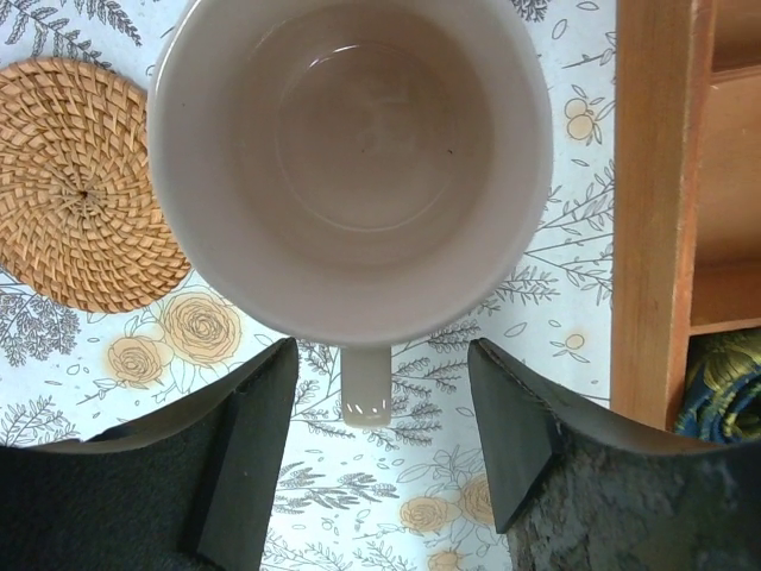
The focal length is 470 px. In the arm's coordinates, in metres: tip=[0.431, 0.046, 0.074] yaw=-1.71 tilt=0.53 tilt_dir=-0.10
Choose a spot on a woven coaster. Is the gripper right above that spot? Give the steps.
Woven coaster: pixel (86, 237)
Spot straight below the gripper: (382, 349)
Offset right in the picture: about -0.133 m
Offset up in the picture: about 0.024 m
Picture right, in the arm's axes = (cos(yaw), sin(yaw)) = (cos(-1.71), sin(-1.71)) = (-0.139, -0.990)
Picture up, in the arm's axes = (-sin(yaw), cos(yaw)) = (0.990, -0.139)
Move = offset right * picture right + offset up * picture up = -0.133 * (-0.139, -0.990) + 0.024 * (0.990, -0.139) = (0.042, 0.128) m
Goal = tip + move = (0.431, 0.046) + (0.042, 0.128) = (0.473, 0.174) m
Length of the move = sqrt(0.042^2 + 0.128^2) = 0.135 m
Lined up (within 0.02 m)? 0.135 >= 0.02, so no
